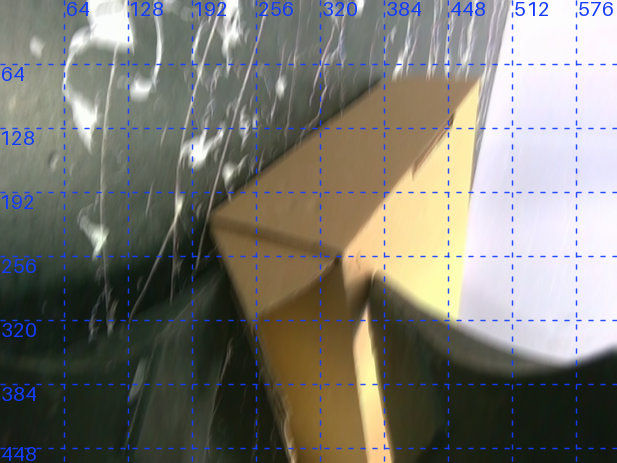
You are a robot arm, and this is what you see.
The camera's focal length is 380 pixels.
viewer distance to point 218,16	5.2 in
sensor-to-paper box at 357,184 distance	5.8 in
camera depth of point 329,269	4.8 in
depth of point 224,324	5.4 in
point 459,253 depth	10.6 in
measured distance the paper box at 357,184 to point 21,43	4.3 in
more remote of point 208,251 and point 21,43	point 208,251
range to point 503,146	26.9 in
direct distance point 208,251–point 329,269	2.2 in
